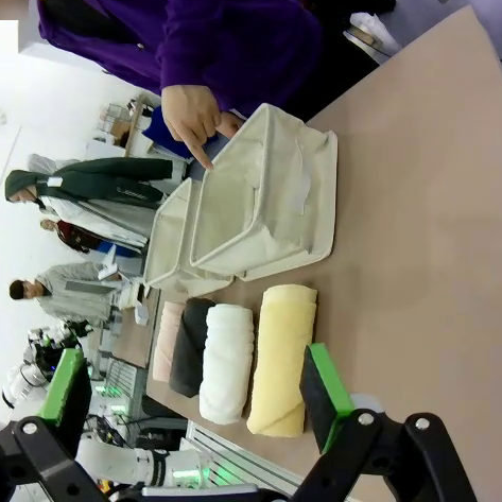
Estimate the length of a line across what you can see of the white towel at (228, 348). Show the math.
Physical size ≈ 21.0 cm
Opposite edges: (221, 424), (233, 305)
Apparent size = √((233 − 221)² + (424 − 305)²) = 120 px
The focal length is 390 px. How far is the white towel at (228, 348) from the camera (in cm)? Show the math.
Depth = focal length × physical size ÷ apparent size = 390 × 21.0 ÷ 120 = 68.2 cm
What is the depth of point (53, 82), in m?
4.47
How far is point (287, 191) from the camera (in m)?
0.52
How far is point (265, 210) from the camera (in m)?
0.50
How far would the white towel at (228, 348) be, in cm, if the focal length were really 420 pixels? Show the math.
Depth = focal length × physical size ÷ apparent size = 420 × 21.0 ÷ 120 = 73.5 cm
